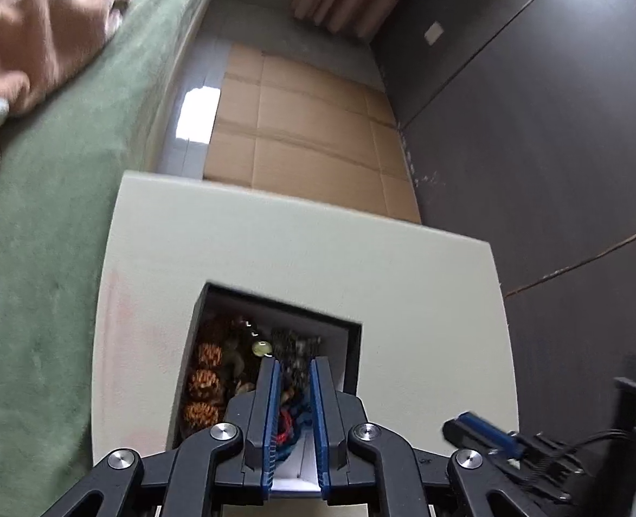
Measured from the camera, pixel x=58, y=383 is 16.1 cm away.
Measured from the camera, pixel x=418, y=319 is 31.6 cm away.
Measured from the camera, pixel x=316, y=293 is 27.7 cm away.
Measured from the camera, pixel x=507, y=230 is 76.1 cm away.
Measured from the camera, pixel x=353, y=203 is 96.4 cm away.
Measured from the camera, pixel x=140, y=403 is 18.1 cm away.
